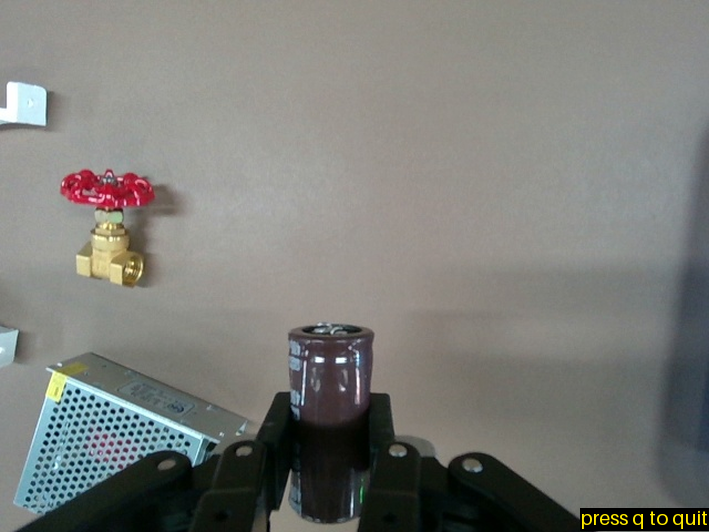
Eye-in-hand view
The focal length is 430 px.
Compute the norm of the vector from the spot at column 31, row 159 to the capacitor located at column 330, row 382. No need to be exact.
around 30 centimeters

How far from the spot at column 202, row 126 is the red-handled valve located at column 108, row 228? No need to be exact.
around 9 centimeters

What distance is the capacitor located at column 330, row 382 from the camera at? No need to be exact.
around 14 centimeters

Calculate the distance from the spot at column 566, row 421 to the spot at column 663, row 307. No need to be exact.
around 10 centimeters

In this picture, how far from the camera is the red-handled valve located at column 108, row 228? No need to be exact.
around 28 centimeters

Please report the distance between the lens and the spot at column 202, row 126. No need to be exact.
around 29 centimeters

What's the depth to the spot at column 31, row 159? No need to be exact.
around 31 centimeters

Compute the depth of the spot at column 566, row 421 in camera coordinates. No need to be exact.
around 28 centimeters

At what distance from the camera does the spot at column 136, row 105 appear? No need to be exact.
around 29 centimeters

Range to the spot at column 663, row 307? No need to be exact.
around 27 centimeters

